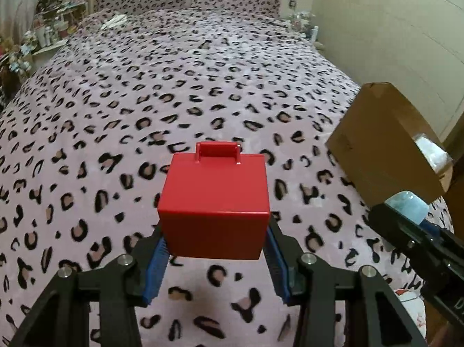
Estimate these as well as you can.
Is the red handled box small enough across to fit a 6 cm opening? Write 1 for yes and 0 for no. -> 1
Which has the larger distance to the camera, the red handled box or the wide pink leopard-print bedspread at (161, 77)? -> wide pink leopard-print bedspread
